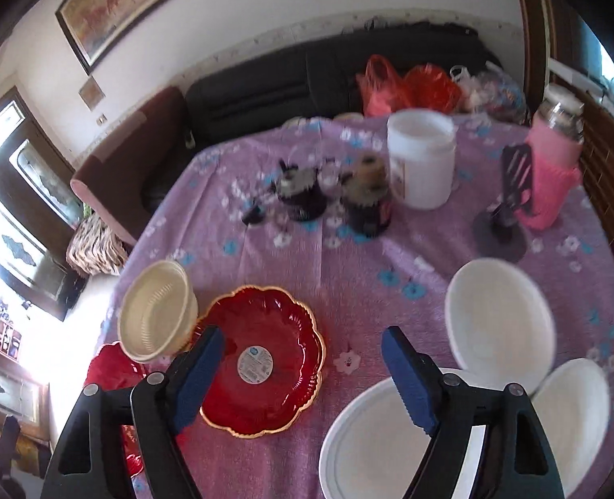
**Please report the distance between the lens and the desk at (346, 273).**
0.280 metres

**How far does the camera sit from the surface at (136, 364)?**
0.256 metres

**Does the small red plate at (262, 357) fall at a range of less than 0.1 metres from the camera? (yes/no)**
no

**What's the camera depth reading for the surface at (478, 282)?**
0.187 metres

